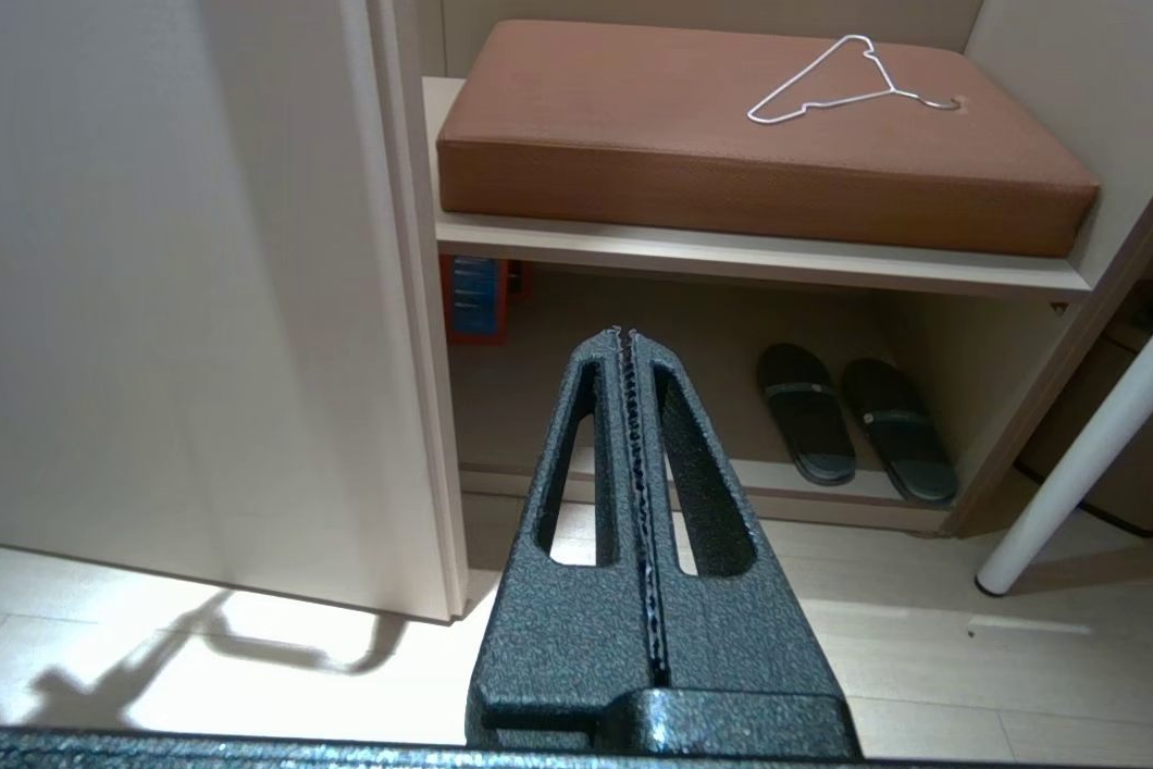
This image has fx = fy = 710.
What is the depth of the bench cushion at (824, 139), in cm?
74.2
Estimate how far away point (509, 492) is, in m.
1.01
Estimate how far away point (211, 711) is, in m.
0.80
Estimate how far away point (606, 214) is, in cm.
76.7
